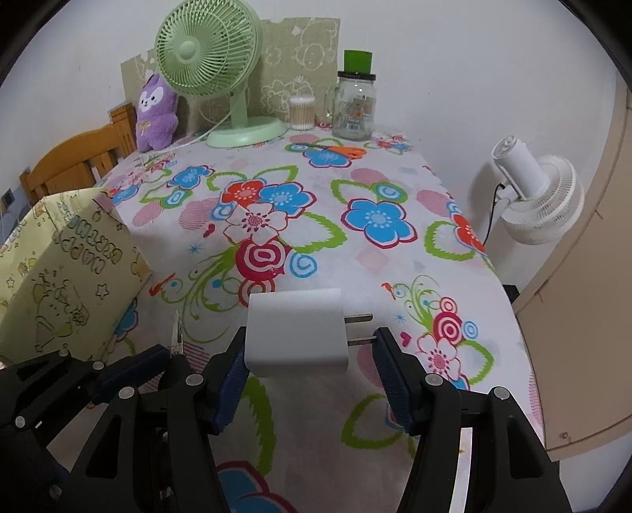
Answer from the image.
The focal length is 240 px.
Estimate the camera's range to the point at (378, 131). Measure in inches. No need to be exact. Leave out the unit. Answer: 19
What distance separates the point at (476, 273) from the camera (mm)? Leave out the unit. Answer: 201
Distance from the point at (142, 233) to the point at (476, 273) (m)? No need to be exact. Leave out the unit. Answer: 0.37
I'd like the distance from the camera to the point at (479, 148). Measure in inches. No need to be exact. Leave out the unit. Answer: 20
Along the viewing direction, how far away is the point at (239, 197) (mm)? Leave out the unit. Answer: 276
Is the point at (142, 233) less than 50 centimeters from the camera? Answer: Yes.
